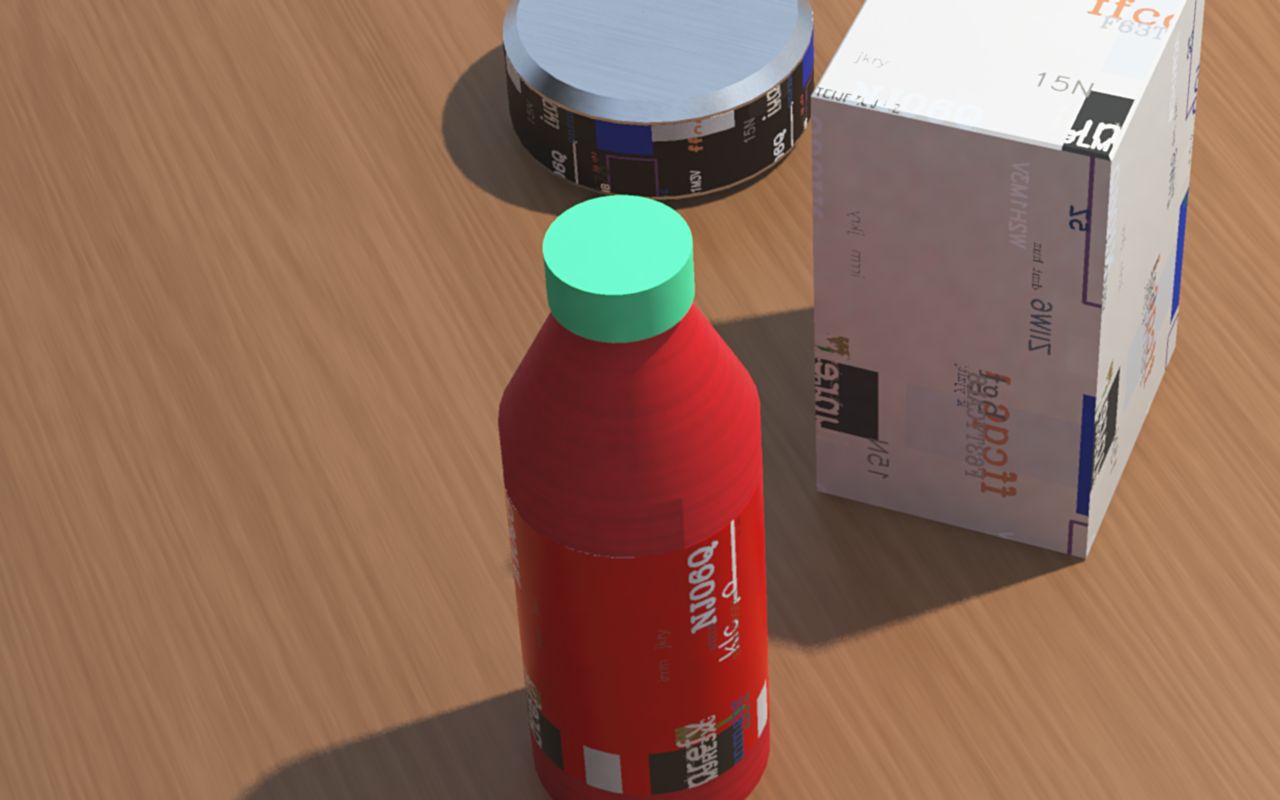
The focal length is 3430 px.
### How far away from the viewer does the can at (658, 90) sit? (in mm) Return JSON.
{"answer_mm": 911}

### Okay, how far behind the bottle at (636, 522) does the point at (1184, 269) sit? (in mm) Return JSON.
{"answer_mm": 199}

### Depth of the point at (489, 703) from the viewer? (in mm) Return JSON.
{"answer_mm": 806}

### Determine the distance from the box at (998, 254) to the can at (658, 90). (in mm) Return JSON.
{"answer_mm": 165}

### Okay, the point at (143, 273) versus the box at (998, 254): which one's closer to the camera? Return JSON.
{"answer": "box at (998, 254)"}

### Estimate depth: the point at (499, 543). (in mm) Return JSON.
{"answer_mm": 843}

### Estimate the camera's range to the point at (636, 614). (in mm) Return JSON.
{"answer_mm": 723}

